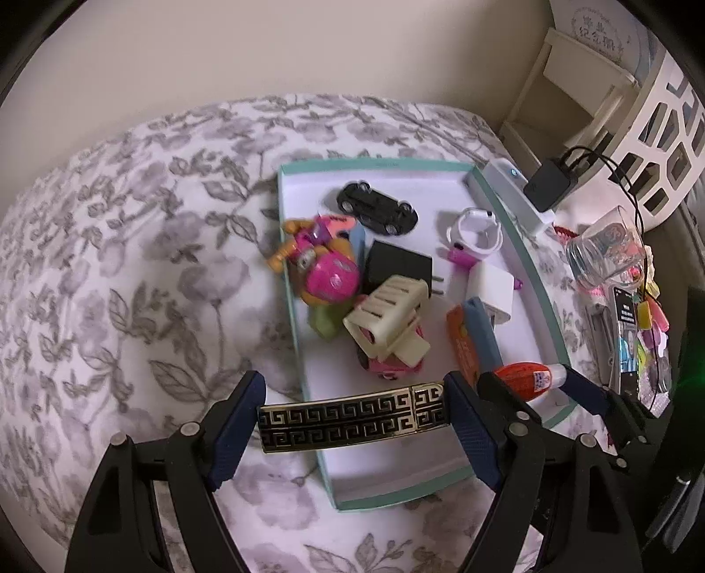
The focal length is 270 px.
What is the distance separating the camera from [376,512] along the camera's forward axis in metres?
0.153

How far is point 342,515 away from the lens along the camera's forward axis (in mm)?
151

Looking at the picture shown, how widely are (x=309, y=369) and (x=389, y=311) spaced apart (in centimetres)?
7.6

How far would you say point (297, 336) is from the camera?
18.0 centimetres

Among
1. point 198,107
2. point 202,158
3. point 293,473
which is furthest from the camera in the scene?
point 198,107

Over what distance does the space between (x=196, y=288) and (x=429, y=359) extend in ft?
0.663

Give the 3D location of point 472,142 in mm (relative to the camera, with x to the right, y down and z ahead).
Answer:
(196, -260, 350)

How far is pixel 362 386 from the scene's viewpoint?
18.9 cm

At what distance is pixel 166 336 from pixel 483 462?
0.230 metres

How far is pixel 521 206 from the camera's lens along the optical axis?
0.910ft

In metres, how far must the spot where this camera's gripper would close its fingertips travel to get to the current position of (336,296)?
0.055

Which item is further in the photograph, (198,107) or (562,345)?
(198,107)

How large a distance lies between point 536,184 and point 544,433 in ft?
0.990

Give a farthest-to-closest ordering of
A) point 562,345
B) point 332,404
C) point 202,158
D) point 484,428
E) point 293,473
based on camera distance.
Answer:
point 202,158, point 562,345, point 293,473, point 332,404, point 484,428

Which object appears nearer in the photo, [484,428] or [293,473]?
[484,428]

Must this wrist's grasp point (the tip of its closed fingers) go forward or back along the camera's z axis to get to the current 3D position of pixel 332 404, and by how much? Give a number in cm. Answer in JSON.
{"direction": "back", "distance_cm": 2.8}

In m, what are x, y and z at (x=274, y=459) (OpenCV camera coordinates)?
(-0.054, 0.111, 0.163)

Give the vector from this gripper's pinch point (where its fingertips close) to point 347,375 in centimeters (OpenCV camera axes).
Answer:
(-0.3, 1.7, 6.0)

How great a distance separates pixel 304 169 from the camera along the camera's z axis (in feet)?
0.793

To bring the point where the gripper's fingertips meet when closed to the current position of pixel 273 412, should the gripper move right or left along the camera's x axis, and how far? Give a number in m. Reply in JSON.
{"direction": "left", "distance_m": 0.031}

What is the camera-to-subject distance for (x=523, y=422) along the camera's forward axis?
72 millimetres

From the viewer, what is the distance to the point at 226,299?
20.5 cm

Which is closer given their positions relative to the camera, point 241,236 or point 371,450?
point 371,450

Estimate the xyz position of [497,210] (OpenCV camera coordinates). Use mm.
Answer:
(161, -103, 256)

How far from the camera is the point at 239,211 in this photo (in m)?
0.241

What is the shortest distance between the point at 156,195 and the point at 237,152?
113 millimetres

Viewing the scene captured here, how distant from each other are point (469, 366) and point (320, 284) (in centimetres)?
12.4
